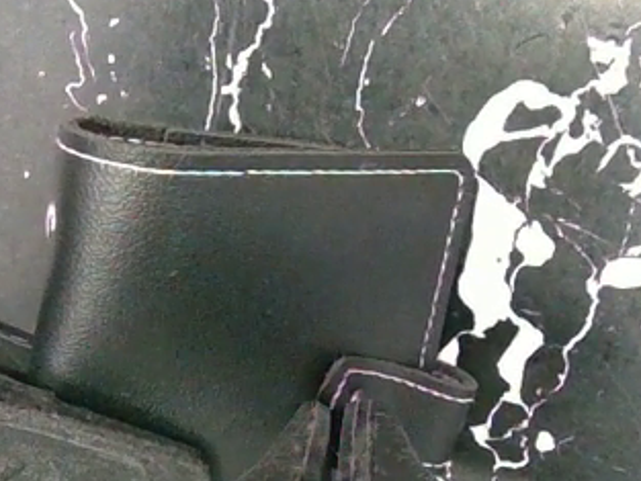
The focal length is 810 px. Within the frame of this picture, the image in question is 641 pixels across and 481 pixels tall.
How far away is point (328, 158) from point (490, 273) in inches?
1.90

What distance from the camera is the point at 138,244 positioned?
0.410 feet

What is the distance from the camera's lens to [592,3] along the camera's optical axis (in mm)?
144

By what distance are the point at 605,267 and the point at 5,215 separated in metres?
0.143

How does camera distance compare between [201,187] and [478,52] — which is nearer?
[201,187]

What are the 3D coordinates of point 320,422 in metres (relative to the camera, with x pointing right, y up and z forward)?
(0.000, -0.030, 0.131)

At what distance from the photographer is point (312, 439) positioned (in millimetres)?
119

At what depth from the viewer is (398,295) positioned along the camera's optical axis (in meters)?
0.149

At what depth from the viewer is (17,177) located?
0.661ft

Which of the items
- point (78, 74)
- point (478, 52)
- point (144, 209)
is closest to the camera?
point (144, 209)

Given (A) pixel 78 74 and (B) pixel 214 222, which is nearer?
(B) pixel 214 222

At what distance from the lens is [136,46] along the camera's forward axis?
18.1cm

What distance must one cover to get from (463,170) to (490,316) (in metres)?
0.033

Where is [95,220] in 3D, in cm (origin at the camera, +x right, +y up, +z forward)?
(-3.3, 0.3, 12.4)

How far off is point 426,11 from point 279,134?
0.130ft

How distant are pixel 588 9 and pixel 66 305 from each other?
0.103 meters

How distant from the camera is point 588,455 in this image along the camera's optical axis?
16.3cm

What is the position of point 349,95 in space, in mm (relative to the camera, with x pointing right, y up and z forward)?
(6, 29, 165)

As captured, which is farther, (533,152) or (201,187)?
(533,152)

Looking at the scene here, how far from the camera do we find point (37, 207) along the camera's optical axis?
0.661ft

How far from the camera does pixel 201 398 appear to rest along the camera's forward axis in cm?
13.9

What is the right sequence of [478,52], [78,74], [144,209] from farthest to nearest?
[78,74]
[478,52]
[144,209]
